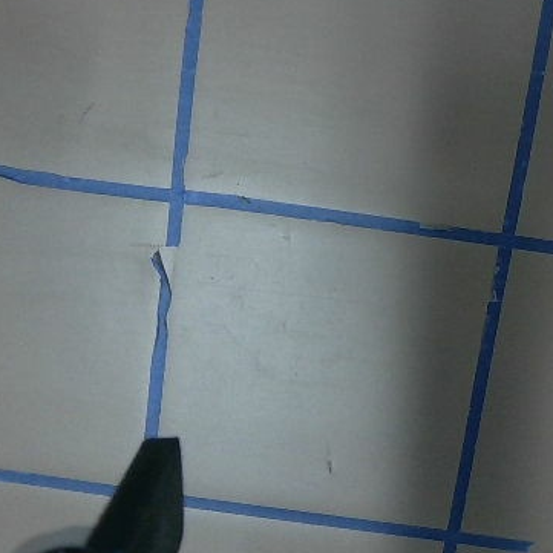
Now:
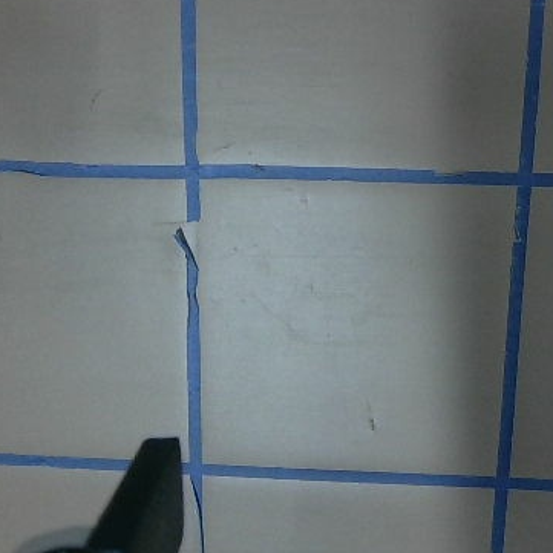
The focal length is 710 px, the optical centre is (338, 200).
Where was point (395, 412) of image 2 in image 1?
[354, 457]
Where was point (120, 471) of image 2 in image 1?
[64, 488]
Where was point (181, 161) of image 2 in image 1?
[167, 184]
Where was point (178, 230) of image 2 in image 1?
[156, 253]
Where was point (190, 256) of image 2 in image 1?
[165, 281]
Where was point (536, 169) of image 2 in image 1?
[519, 232]
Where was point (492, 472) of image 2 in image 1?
[443, 526]
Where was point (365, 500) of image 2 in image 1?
[313, 542]
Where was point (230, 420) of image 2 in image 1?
[186, 450]
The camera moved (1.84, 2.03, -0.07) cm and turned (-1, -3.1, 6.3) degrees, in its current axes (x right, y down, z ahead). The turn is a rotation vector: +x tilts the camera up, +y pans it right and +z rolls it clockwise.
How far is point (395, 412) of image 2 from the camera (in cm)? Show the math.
Match in image 1: (354, 457)
Lens distortion: small
Corrected for the turn = (354, 457) rotated by (1, 3.1, -6.3) degrees = (420, 439)
Disparity in y = 439 - 412 = 27 px
Pixels from centre = 439 - 200 = 239 px
Depth = (focal length × move down - pixels from centre × move ahead) / disparity = (710 × 2.03 - 239 × (-0.07)) / 27 = (1441.3 - (-16.73)) / 27 = 1458.03 / 27 = 54.0 cm
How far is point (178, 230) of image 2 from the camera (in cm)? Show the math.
Match in image 1: (156, 253)
Lens distortion: small
Corrected for the turn = (156, 253) rotated by (1, 3.1, -6.3) degrees = (203, 257)
Disparity in y = 257 - 230 = 27 px
Pixels from centre = 257 - 200 = 57 px
Depth = (focal length × move down - pixels from centre × move ahead) / disparity = (710 × 2.03 - 57 × (-0.07)) / 27 = (1441.3 - (-3.99)) / 27 = 1445.29 / 27 = 53.5 cm
